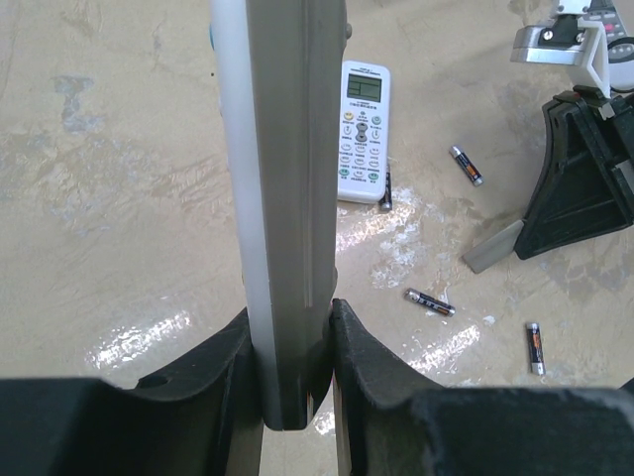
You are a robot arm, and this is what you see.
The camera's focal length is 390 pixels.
the surface at (535, 35) vs the surface at (551, 358) farther: the surface at (551, 358)
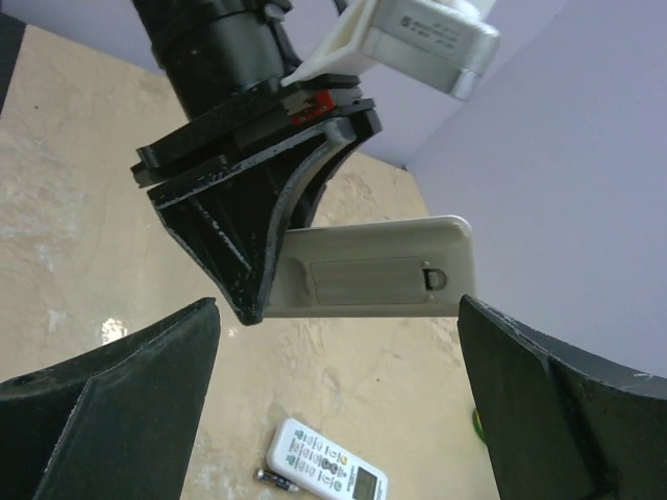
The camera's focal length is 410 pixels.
the surface at (216, 119) vs the surface at (335, 379) farther: the surface at (335, 379)
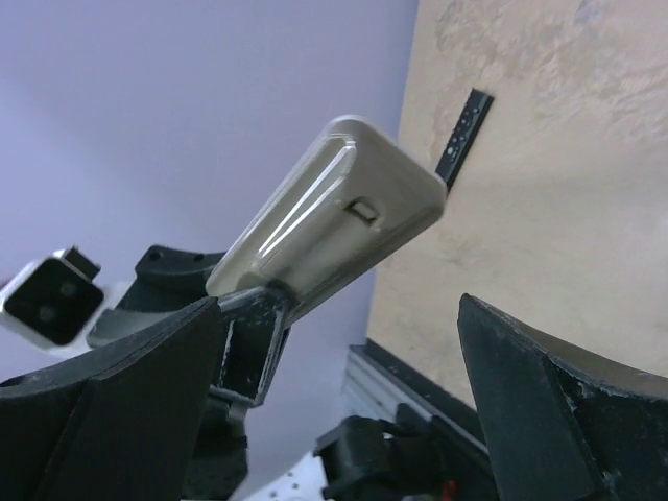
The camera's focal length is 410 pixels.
the surface at (389, 363) vs the surface at (141, 291) farther: the surface at (389, 363)
